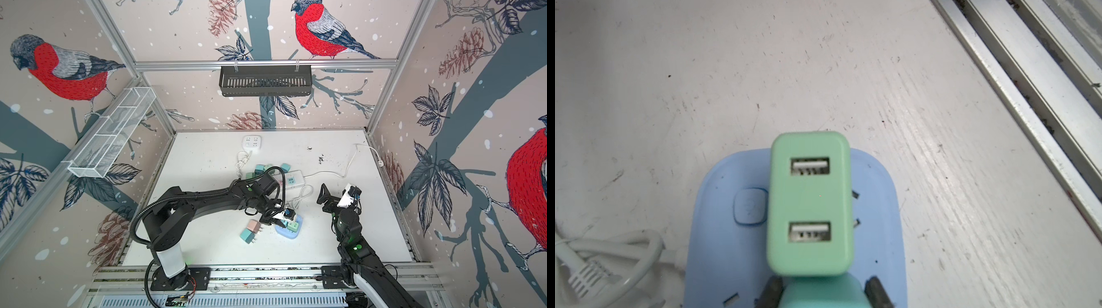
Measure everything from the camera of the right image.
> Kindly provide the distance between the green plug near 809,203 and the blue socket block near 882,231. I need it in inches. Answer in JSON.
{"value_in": 2.2}
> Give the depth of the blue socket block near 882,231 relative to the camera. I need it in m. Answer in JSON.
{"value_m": 0.123}
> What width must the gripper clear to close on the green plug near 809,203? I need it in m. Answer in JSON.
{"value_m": 0.025}
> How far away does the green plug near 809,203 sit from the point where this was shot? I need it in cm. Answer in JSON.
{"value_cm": 8.3}
